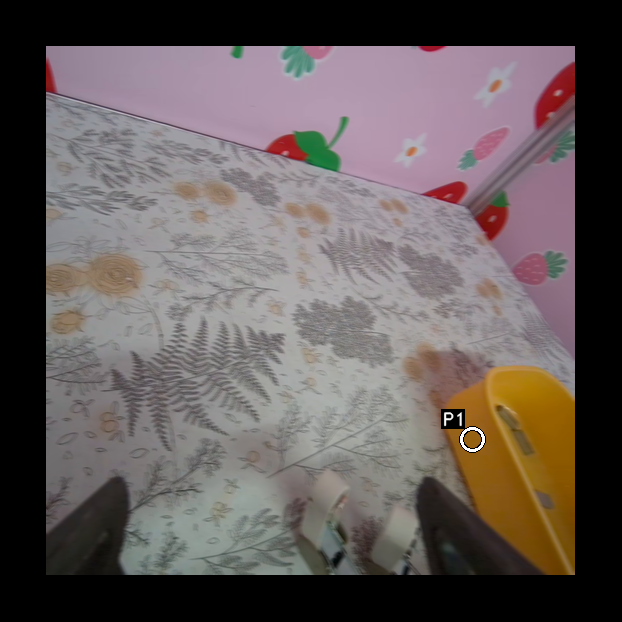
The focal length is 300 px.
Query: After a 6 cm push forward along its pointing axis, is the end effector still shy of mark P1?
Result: Yep
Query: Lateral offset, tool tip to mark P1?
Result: Close to 19.9 cm to the right.
